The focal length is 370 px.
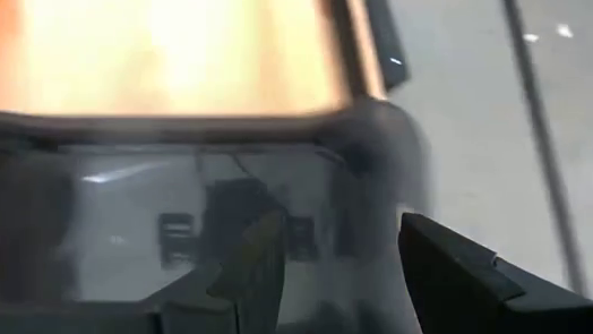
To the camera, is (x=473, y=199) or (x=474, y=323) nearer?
(x=474, y=323)

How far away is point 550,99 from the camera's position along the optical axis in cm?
127.4

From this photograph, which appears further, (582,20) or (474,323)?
(582,20)

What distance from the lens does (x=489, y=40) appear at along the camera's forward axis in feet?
4.282

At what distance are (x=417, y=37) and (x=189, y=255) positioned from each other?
1.246 meters

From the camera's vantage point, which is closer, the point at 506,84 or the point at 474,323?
the point at 474,323

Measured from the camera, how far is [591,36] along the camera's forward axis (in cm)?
133.8

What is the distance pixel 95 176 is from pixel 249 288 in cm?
22.9

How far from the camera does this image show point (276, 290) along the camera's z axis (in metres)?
0.091

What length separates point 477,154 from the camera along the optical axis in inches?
48.32

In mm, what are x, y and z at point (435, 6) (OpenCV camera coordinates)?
(506, -585, 1299)

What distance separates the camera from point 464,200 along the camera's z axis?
47.19 inches

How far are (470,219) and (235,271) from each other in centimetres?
127.7

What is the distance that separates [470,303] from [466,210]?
1252 mm

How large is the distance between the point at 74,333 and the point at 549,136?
60.10 inches

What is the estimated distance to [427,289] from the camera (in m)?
0.087

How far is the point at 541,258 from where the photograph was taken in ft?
3.913

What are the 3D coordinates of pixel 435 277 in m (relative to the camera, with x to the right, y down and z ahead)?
(0.032, 0.025, 0.082)

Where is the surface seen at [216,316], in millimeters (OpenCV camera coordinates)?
(-11, 20, 50)

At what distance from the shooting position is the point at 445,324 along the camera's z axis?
0.078m
